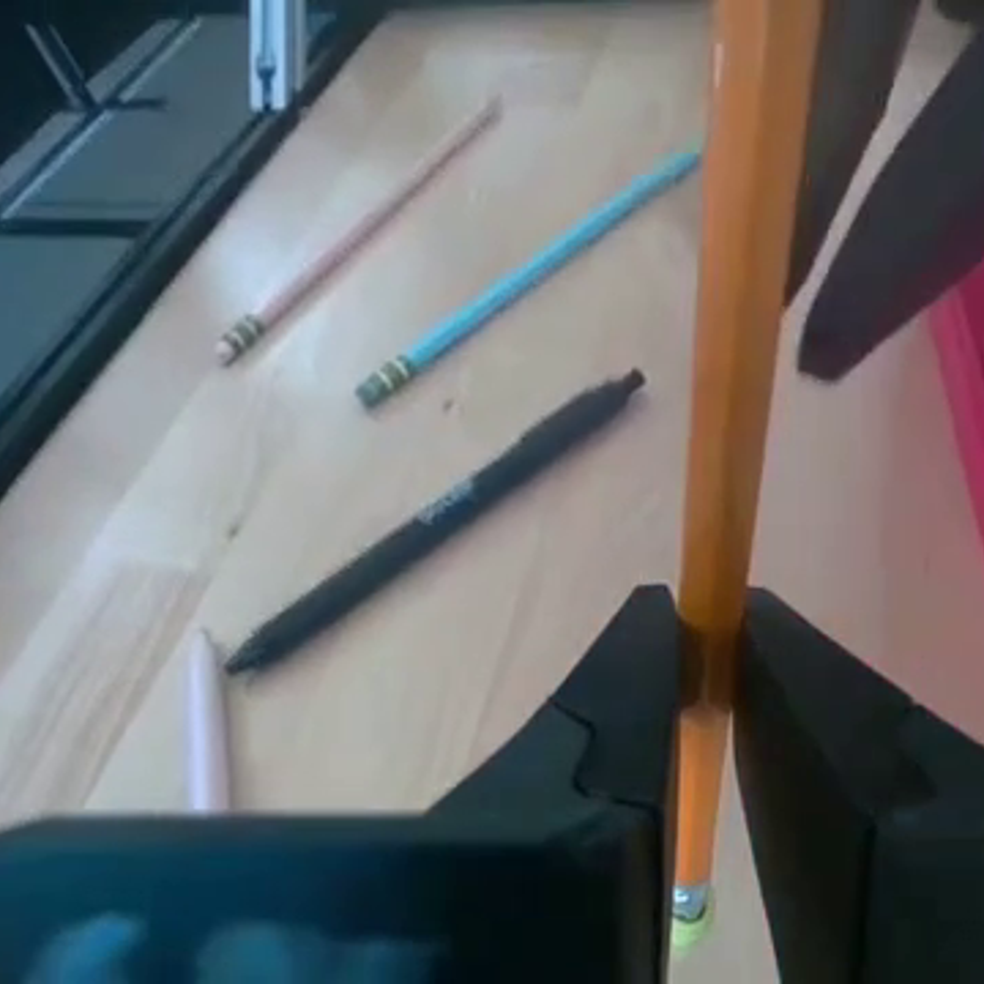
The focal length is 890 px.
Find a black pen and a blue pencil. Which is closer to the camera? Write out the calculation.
Black pen: pixel (586, 414), depth ≈ 26.8 cm
Blue pencil: pixel (463, 323), depth ≈ 30.4 cm
Comparison: 26.8 < 30.4
Answer: black pen
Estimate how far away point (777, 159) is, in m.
0.066
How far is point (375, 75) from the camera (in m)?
0.440
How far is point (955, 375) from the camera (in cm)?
26.0
